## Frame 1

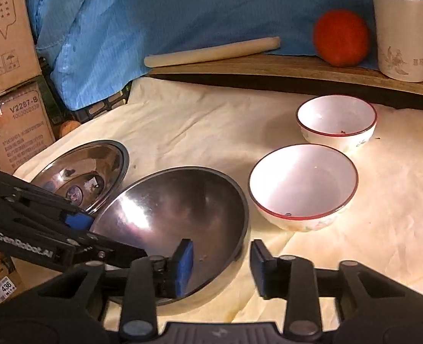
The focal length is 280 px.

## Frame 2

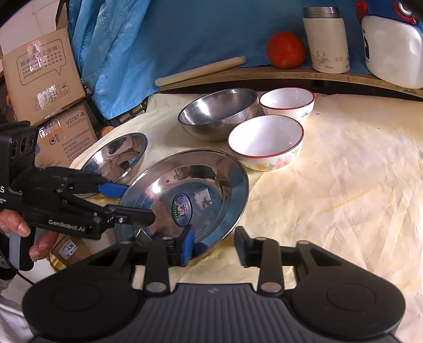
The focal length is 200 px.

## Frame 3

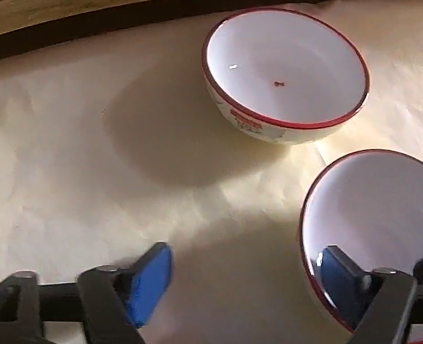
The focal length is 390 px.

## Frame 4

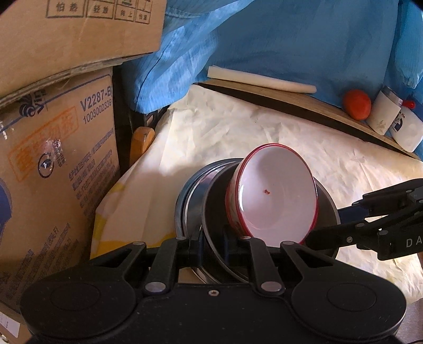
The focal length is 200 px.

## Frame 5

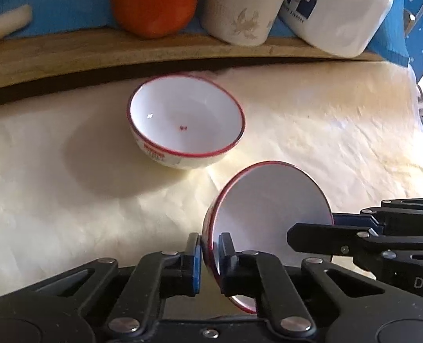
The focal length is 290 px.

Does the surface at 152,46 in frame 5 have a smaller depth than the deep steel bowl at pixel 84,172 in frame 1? Yes.
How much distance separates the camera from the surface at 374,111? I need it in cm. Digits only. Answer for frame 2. 21.3
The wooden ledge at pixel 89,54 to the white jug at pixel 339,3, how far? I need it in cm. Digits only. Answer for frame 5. 22.4
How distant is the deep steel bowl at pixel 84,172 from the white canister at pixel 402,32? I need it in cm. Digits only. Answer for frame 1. 41.3
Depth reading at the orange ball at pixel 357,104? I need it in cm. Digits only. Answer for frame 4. 31.5
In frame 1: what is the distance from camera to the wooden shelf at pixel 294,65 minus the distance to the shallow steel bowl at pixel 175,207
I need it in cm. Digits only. 11.3
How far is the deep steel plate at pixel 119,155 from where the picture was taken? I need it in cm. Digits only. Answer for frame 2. 35.3
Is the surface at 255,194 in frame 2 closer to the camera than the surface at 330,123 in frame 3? No.
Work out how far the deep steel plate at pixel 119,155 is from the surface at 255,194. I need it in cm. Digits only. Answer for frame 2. 28.4
